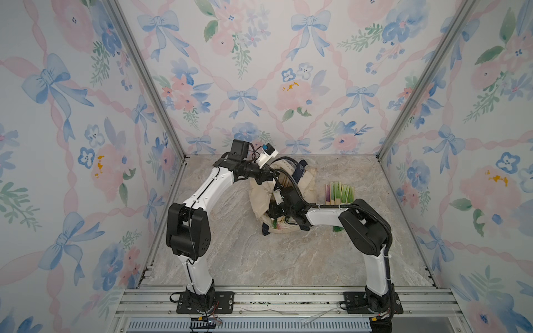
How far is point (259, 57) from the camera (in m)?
0.86
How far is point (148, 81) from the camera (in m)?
0.89
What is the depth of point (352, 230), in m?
0.54
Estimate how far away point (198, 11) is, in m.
0.74
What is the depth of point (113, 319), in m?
0.73
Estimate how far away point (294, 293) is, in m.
0.79
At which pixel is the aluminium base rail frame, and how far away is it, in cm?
(256, 310), 74.7 cm
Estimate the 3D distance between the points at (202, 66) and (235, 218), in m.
0.69
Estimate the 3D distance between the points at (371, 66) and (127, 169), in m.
1.08
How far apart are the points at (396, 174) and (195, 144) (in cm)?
114.0
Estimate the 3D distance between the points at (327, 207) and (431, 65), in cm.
74.9
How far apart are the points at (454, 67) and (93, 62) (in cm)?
124.7
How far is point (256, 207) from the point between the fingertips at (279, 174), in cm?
18.5
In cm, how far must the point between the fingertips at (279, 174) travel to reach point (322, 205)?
23.1
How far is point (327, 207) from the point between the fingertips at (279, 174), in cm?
25.6
